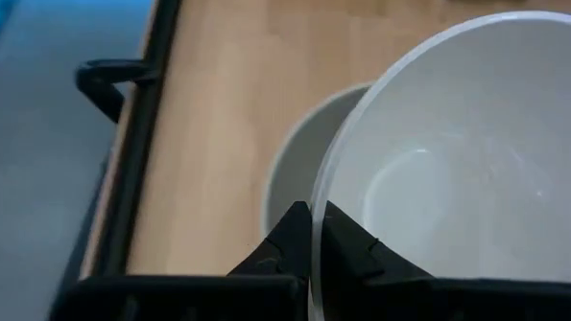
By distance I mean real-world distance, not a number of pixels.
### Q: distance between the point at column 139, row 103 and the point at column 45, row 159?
about 1.317 m

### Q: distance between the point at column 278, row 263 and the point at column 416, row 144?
about 0.101 m

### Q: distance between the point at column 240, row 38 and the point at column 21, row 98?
about 1.591 m

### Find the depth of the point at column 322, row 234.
about 0.083 m

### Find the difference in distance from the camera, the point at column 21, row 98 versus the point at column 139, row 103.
about 1.107 m

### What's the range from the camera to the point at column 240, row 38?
about 0.341 m

